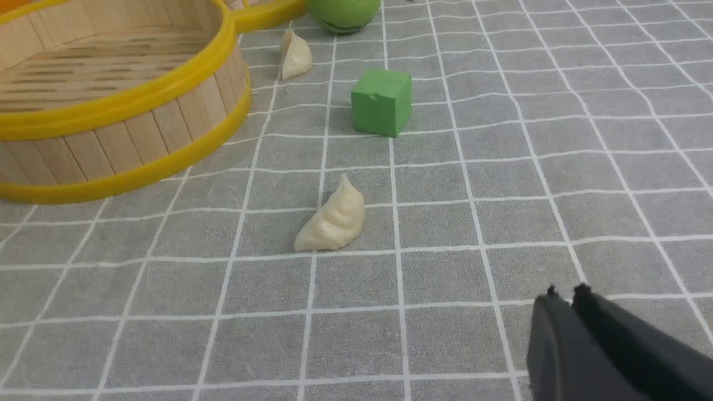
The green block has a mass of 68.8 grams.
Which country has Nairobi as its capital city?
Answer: Kenya
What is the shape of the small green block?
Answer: The small green block is a cube.
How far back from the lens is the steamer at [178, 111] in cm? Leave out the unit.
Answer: 34.3
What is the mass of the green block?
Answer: 68.8 grams
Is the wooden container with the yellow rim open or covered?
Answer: The wooden container is open.
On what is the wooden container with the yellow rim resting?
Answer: It is resting on a grey surface patterned with a grid of white lines.
